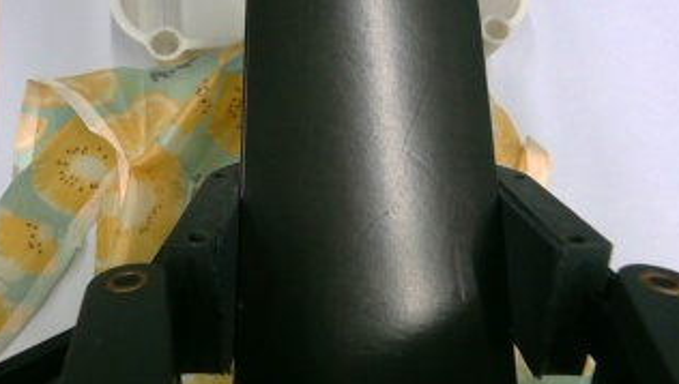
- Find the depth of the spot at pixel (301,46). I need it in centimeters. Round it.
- 9 cm
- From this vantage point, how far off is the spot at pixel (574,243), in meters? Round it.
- 0.07 m
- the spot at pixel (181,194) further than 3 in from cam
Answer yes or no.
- yes
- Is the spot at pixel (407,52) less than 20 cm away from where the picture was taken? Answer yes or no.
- yes
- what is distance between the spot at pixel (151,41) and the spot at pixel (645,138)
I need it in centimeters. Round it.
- 28 cm
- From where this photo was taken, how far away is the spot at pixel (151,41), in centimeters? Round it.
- 20 cm
